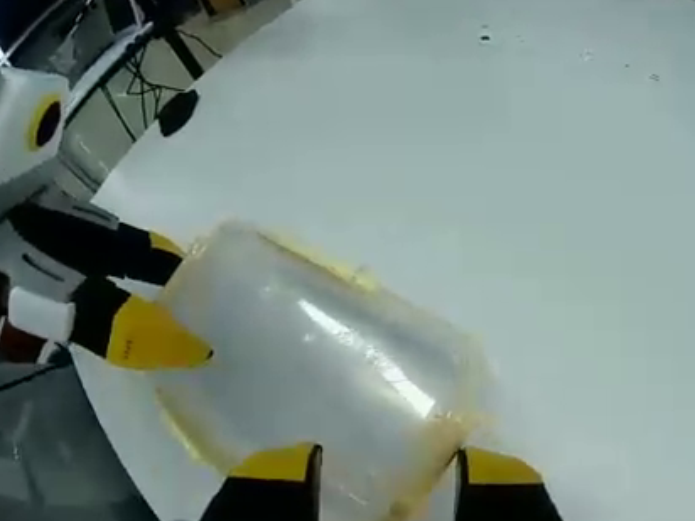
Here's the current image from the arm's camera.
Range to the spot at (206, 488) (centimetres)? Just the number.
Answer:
19.9
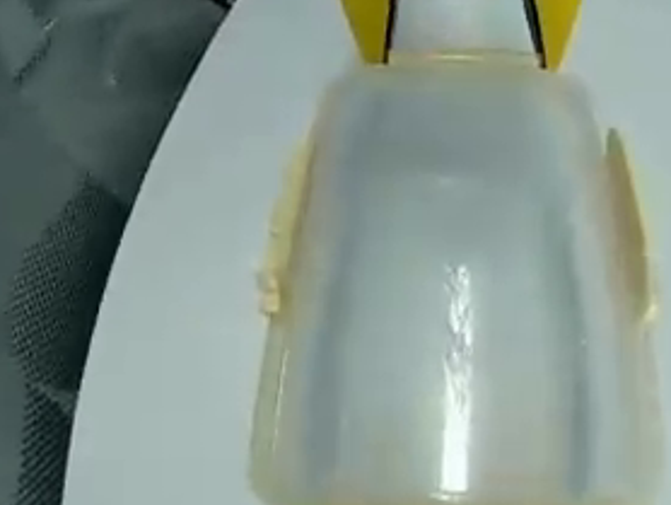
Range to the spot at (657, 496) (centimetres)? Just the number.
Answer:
15.4
